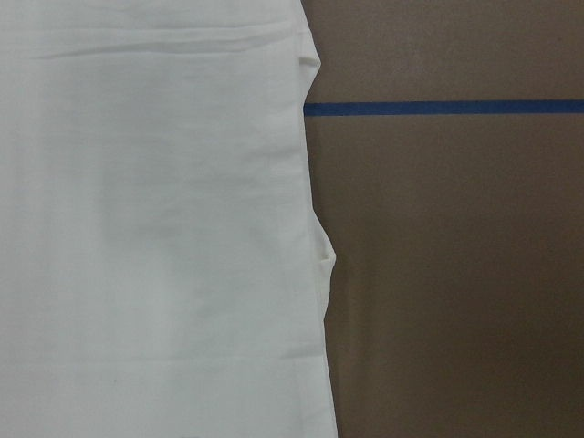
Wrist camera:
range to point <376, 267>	299 mm
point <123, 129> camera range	315 mm
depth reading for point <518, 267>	295 mm
